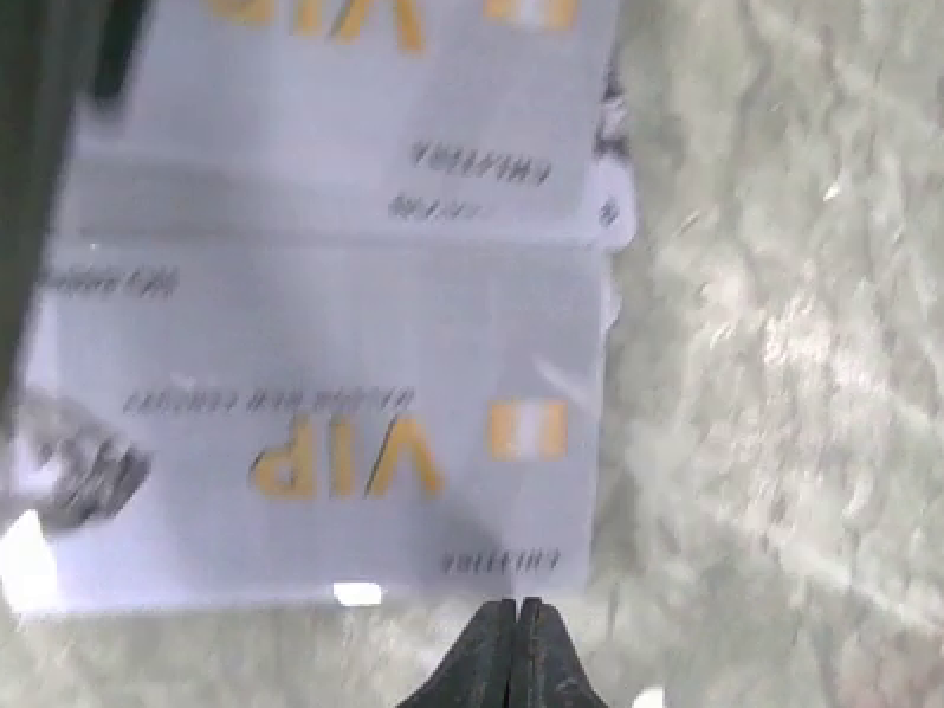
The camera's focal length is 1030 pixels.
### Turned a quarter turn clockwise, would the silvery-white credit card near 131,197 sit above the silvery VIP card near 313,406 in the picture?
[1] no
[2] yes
2

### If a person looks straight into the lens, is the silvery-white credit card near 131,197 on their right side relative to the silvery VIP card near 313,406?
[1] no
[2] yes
2

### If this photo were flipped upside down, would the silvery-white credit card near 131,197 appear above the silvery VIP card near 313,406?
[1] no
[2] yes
1

